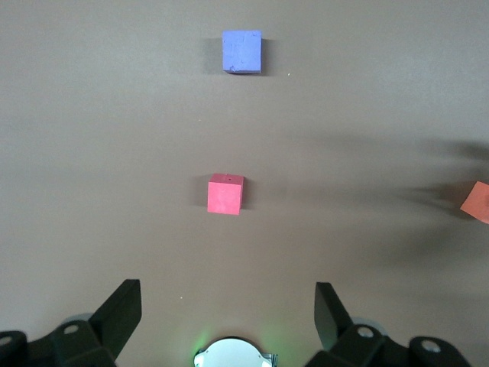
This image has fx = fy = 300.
does the pinkish-red cube at [225, 193] sit within 2 centimetres of the gripper's straight-ahead line?
[1] No [2] Yes
=> [1]
Moving the purple-blue cube at [241, 45] toward the pinkish-red cube at [225, 193]: up or down, as seen in the picture?
[1] down [2] up
=> [1]
Would the fingertips undershoot the purple-blue cube at [241, 45] if the gripper advanced 49 centimetres?
[1] Yes [2] No
=> [2]
Would the gripper fingertips overshoot the pinkish-red cube at [225, 193] given a forward move of 78 centimetres?
[1] Yes [2] No
=> [1]
